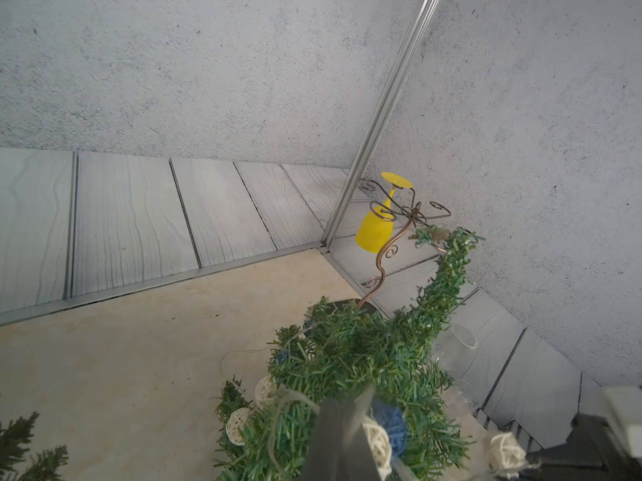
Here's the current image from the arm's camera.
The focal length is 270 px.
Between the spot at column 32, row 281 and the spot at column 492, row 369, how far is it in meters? about 0.963 meters
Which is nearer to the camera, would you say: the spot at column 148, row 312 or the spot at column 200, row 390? the spot at column 200, row 390
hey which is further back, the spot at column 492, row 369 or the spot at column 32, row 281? the spot at column 492, row 369
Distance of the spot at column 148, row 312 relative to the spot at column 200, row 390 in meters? about 0.177 meters
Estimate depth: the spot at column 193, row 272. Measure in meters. about 0.625 meters
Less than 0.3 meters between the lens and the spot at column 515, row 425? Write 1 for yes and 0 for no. 0
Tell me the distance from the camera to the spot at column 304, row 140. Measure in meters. about 0.668 meters
